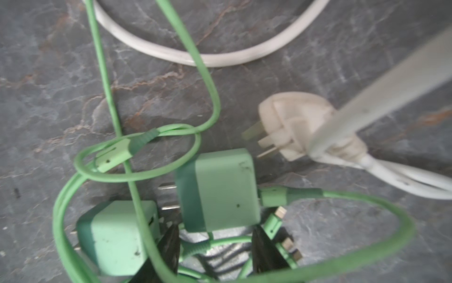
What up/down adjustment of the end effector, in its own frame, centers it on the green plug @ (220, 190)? Up: 2.2 cm
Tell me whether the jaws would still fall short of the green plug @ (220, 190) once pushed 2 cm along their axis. No
